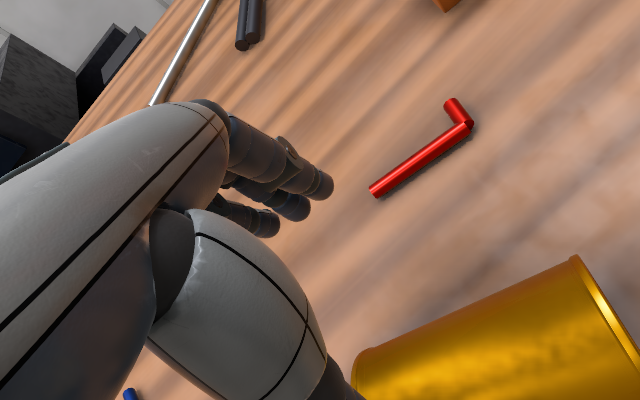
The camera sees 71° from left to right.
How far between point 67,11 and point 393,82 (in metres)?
2.470

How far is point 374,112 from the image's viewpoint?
33.0 cm

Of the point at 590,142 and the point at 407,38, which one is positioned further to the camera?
the point at 407,38

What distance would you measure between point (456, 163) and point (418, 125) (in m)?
0.044

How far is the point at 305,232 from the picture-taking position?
1.061 feet

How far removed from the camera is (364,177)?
31.0 cm

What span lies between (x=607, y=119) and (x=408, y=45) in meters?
0.156

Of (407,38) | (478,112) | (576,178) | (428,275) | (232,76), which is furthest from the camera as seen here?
(232,76)

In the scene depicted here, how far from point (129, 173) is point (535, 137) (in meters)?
0.224

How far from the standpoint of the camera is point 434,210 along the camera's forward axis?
0.265m

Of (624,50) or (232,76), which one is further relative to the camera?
(232,76)

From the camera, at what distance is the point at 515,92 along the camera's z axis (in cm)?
26.4

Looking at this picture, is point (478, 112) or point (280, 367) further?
point (478, 112)

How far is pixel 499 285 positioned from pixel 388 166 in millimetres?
109

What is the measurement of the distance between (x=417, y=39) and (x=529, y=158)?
139 millimetres

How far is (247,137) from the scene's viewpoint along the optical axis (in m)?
0.141

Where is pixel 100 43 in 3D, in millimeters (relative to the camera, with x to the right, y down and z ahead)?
(-997, -711, 2049)

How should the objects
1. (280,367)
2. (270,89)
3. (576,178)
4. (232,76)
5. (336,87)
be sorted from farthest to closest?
1. (232,76)
2. (270,89)
3. (336,87)
4. (576,178)
5. (280,367)

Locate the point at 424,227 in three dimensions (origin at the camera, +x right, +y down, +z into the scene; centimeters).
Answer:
(6.1, 1.6, 26.4)

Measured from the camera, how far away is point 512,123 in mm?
257

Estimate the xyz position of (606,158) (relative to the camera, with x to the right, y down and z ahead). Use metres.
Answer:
(0.138, -0.020, 0.218)

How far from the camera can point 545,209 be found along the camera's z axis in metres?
0.226

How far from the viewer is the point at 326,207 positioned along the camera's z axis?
1.052 ft
